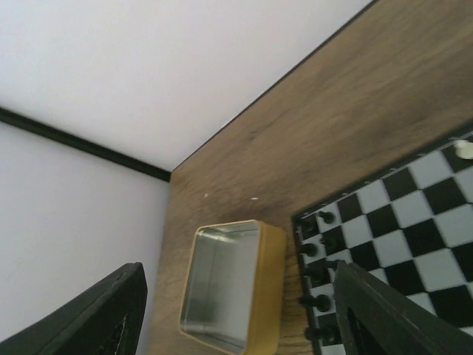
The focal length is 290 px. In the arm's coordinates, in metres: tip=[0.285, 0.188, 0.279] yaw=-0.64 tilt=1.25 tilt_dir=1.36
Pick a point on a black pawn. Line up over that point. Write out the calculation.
Black pawn: at (321, 302)
Where the gripper would land: right of the image
Error right in the image ≈ -0.142 m
Error up in the image ≈ 0.042 m
Image right, in the arm's axes = (cos(yaw), sin(yaw)) = (cos(-0.64), sin(-0.64)) = (0.802, -0.597)
Image up, in the arm's axes = (-sin(yaw), cos(yaw)) = (0.597, 0.802)
Move = error right · image right + error up · image up = -0.142 · (0.802, -0.597) + 0.042 · (0.597, 0.802) = (-0.089, 0.118) m
Target = tip + move = (0.285, 0.188) + (-0.089, 0.118) = (0.196, 0.306) m
Length of the move = √((-0.089)² + 0.118²) = 0.148 m
Already lined up (within 0.02 m)? 0.148 ≥ 0.02, so no
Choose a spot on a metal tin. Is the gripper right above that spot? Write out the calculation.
Metal tin: at (230, 312)
Where the gripper would land: right of the image
Error right in the image ≈ -0.341 m
Error up in the image ≈ 0.059 m
Image right, in the arm's axes = (cos(yaw), sin(yaw)) = (cos(-0.64), sin(-0.64)) = (0.802, -0.597)
Image up, in the arm's axes = (-sin(yaw), cos(yaw)) = (0.597, 0.802)
Move = error right · image right + error up · image up = -0.341 · (0.802, -0.597) + 0.059 · (0.597, 0.802) = (-0.238, 0.251) m
Target = tip + move = (0.285, 0.188) + (-0.238, 0.251) = (0.047, 0.439) m
Length of the move = √((-0.238)² + 0.251²) = 0.346 m
Lined up (within 0.02 m)? 0.346 ≥ 0.02, so no
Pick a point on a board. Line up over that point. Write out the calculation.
Board: at (401, 225)
Where the gripper would land: right of the image
Error right in the image ≈ -0.035 m
Error up in the image ≈ 0.104 m
Image right, in the arm's axes = (cos(yaw), sin(yaw)) = (cos(-0.64), sin(-0.64)) = (0.802, -0.597)
Image up, in the arm's axes = (-sin(yaw), cos(yaw)) = (0.597, 0.802)
Move = error right · image right + error up · image up = -0.035 · (0.802, -0.597) + 0.104 · (0.597, 0.802) = (0.034, 0.104) m
Target = tip + move = (0.285, 0.188) + (0.034, 0.104) = (0.319, 0.292) m
Length of the move = √(0.034² + 0.104²) = 0.109 m
Already lined up (within 0.02 m)? 0.109 ≥ 0.02, so no
